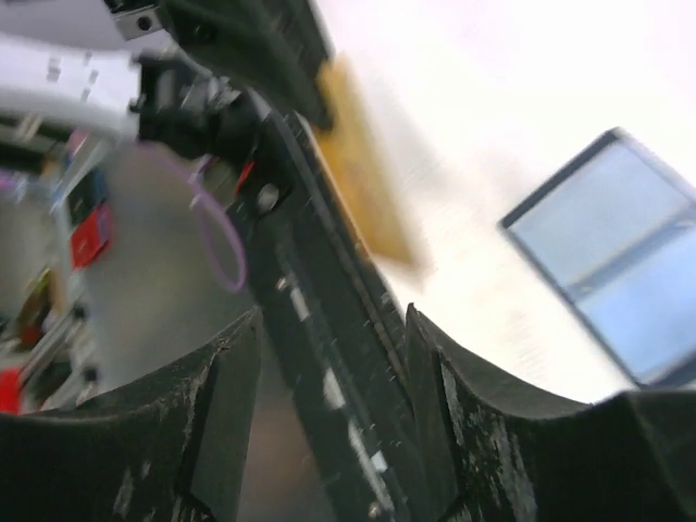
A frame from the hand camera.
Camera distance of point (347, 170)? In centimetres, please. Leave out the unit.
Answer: 15.8
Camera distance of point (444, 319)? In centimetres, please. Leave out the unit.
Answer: 36.0
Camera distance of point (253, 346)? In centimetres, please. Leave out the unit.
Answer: 13.5
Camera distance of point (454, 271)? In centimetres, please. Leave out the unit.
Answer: 35.8
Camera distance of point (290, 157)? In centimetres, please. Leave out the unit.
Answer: 48.1
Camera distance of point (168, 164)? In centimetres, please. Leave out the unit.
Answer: 63.3
